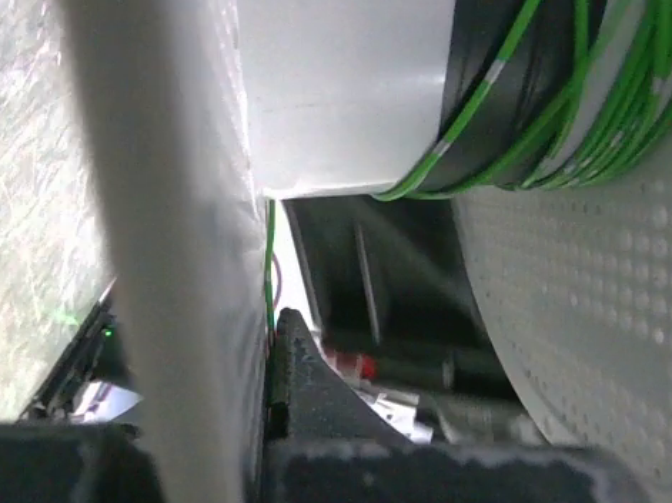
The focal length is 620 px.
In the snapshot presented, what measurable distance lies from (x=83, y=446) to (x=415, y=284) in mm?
124

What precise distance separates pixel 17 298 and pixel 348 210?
0.36 m

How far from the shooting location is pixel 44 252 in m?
0.44

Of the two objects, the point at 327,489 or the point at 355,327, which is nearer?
the point at 327,489

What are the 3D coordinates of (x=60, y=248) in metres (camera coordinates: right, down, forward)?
(-0.214, -0.002, 0.464)

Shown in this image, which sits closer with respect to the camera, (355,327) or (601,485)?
(601,485)

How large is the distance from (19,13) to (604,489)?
361 mm

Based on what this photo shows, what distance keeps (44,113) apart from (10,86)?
4.8 cm

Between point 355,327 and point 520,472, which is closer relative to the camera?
point 520,472

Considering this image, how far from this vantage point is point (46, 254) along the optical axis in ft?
1.45

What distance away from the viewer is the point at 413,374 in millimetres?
161

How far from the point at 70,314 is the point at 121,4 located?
0.55m

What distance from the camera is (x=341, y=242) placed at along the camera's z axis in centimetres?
15.0

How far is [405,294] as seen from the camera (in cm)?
15.6

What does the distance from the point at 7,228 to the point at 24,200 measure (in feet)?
0.07

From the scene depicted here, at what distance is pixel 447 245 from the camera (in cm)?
14.8

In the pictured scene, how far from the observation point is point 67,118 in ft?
1.34

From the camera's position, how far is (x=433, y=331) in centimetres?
16.0

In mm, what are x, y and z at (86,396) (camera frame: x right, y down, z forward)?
(-240, 140, 579)

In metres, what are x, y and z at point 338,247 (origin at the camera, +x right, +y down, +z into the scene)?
(0.000, -0.001, 0.150)

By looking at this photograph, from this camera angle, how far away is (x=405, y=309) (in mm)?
159
